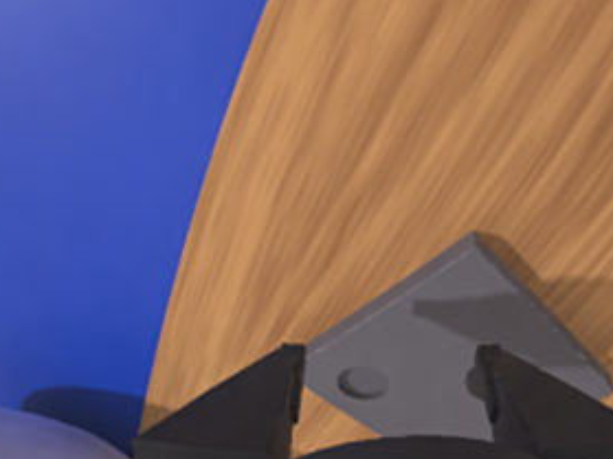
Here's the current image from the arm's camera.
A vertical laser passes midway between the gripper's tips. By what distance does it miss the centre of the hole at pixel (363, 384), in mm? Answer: about 51 mm
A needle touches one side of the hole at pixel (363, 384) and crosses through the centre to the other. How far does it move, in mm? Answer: about 21 mm
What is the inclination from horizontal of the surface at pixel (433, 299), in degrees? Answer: about 0°
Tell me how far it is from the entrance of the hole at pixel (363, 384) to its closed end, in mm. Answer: about 4 mm
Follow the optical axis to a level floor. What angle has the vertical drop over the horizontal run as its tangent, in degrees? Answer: about 54°
